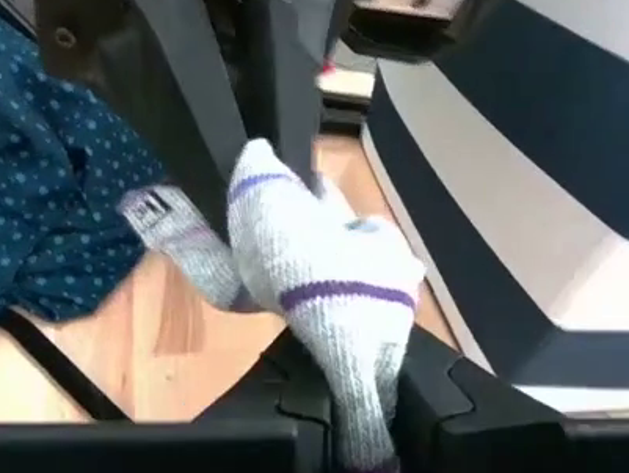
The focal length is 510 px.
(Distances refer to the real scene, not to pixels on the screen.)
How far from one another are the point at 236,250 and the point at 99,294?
9.67 inches

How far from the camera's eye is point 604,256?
0.237 m

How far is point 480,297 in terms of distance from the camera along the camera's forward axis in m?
0.331

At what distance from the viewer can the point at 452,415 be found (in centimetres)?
5.9

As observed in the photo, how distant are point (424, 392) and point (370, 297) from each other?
1.9 cm

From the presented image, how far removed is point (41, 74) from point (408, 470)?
315 mm

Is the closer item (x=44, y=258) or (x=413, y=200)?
(x=44, y=258)

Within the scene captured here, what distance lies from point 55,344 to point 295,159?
0.778 ft

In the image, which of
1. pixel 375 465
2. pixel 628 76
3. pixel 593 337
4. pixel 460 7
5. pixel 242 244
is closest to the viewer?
pixel 375 465

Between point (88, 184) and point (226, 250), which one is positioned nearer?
point (226, 250)

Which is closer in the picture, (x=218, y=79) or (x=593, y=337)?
(x=218, y=79)

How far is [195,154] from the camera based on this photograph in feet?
0.353

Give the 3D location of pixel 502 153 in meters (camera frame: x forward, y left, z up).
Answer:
(0.293, -0.107, 0.047)

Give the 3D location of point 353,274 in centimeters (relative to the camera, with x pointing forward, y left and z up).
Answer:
(8.2, -0.6, -0.6)

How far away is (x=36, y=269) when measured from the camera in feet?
0.966

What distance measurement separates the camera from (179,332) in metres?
0.313

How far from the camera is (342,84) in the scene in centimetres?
62.5

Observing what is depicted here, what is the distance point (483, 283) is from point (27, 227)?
0.924 feet

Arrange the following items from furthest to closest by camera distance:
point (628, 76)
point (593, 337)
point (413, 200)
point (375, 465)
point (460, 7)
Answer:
point (413, 200)
point (593, 337)
point (628, 76)
point (460, 7)
point (375, 465)

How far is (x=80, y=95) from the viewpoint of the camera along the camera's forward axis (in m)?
0.309

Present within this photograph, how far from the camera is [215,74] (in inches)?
4.17

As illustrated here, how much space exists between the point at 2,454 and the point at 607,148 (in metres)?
0.250

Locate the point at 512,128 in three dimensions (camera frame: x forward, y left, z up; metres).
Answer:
(0.283, -0.109, 0.060)
